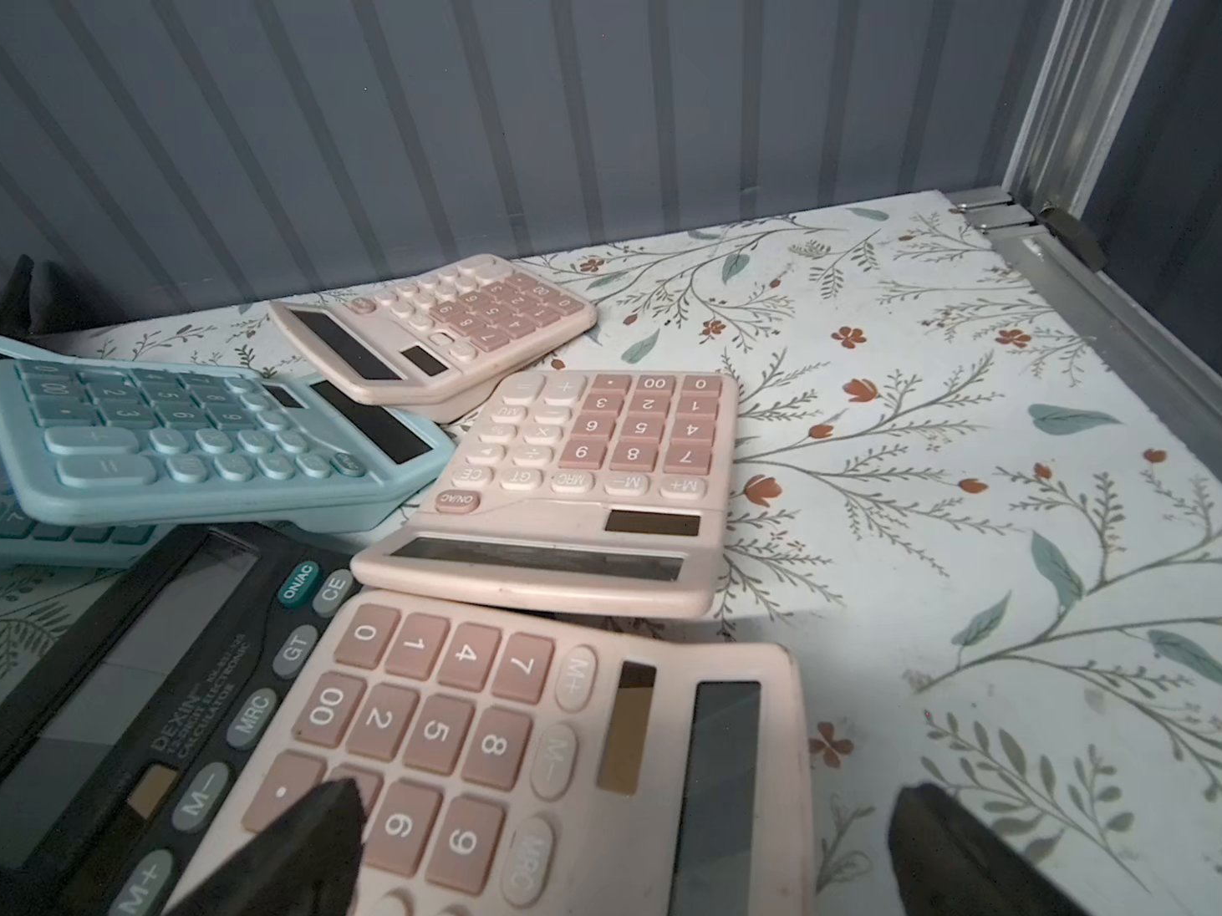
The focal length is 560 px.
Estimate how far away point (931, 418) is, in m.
0.254
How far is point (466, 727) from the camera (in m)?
0.156
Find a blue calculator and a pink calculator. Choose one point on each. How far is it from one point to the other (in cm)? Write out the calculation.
Blue calculator: at (124, 440), depth ≈ 19.7 cm
Pink calculator: at (575, 767), depth ≈ 14.7 cm
Difference across the image ≈ 18.3 cm
Depth difference = 19.7 − 14.7 = 5.0 cm
Straight-line distance = √(difference across the image² + depth difference²) = √(18.3² + 5.0²) = 19.0 cm
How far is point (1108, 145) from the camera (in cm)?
34.1
